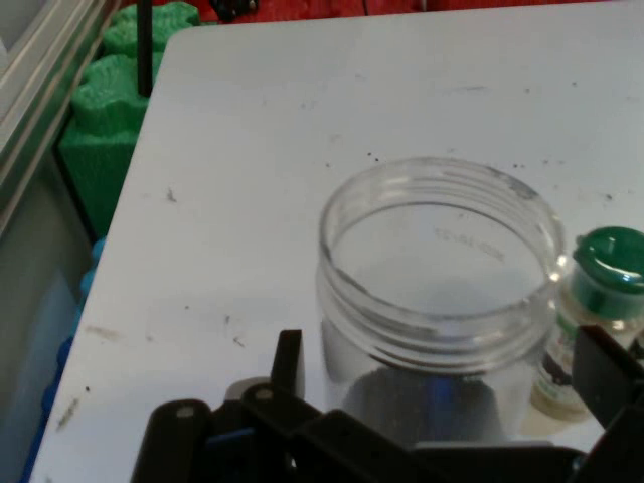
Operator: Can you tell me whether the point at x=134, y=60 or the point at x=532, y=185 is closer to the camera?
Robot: point at x=532, y=185
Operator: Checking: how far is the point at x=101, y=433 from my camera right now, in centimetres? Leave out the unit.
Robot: 32.0
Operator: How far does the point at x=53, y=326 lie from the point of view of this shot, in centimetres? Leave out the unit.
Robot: 79.5
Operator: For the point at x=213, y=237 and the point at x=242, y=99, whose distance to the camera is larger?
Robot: point at x=242, y=99
